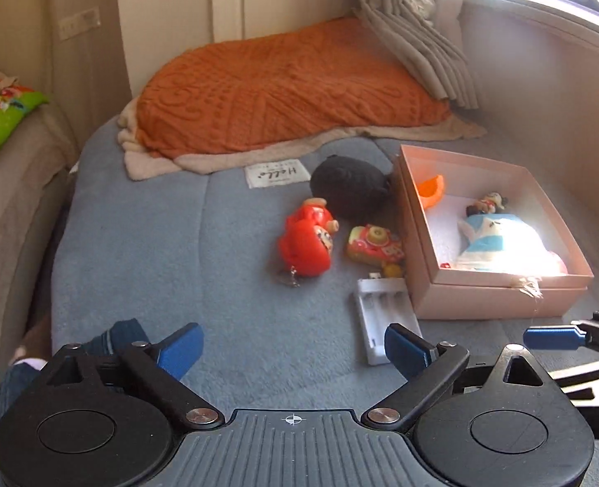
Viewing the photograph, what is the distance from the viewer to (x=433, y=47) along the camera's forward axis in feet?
1.584

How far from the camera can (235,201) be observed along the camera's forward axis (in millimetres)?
375

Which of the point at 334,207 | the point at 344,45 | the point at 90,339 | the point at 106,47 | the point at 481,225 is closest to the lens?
the point at 90,339

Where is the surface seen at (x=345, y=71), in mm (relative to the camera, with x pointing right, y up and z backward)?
(93, 342, -542)

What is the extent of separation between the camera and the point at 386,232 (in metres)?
0.308

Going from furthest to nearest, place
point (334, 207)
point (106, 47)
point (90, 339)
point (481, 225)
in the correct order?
1. point (106, 47)
2. point (334, 207)
3. point (481, 225)
4. point (90, 339)

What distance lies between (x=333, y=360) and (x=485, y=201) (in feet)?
0.893

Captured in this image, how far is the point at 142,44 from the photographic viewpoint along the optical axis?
0.556 meters

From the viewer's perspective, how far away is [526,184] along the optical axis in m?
0.327

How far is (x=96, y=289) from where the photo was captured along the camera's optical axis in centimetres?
26.3

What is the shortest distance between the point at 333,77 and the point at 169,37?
0.415 meters

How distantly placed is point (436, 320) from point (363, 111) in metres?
0.376

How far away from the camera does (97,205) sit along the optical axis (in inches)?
14.17

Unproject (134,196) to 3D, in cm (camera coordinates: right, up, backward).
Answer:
(-22.7, 6.6, -37.9)

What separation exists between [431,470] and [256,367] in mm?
196

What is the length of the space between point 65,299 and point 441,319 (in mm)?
379

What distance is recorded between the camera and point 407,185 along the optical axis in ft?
1.013

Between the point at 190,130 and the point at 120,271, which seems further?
the point at 190,130

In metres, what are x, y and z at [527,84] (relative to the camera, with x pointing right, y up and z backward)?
(0.471, 0.331, -0.438)

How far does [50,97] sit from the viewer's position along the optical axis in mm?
693

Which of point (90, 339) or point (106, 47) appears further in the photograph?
point (106, 47)

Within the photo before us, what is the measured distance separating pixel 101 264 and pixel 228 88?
357 mm
